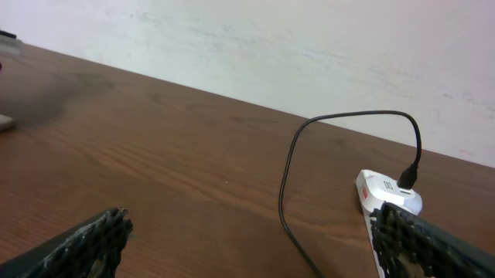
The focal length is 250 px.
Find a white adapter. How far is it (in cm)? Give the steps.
Location: (379, 189)
Edge pixels: (363, 210), (420, 196)
Size in the image = sqrt((420 - 363)^2 + (210 - 196)^2) = 59 px
Actual size ≈ 7.4 cm
Distance from the camera = focal length * actual size / size in the image = 250 * 7.4 / 59 = 31.4 cm
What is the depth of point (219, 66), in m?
0.60
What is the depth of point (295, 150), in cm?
46.7
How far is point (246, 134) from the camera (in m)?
0.49
